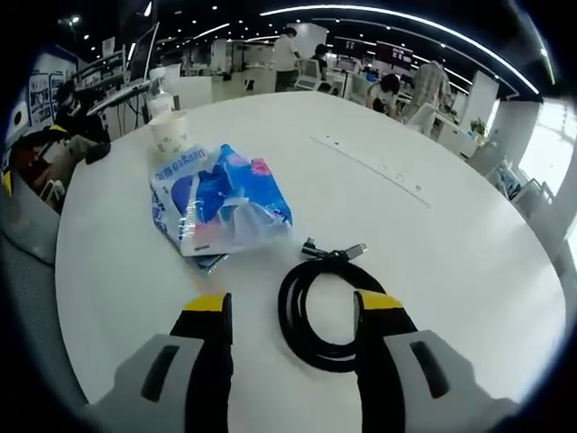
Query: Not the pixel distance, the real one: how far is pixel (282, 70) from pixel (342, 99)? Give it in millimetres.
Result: 2862 millimetres
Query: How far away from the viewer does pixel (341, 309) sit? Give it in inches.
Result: 6.0 inches
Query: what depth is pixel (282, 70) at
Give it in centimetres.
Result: 279.3 centimetres
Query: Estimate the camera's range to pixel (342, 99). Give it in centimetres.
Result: 82.5 centimetres
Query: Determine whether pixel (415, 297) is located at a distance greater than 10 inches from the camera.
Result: no
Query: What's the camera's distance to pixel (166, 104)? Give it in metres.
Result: 0.253 metres
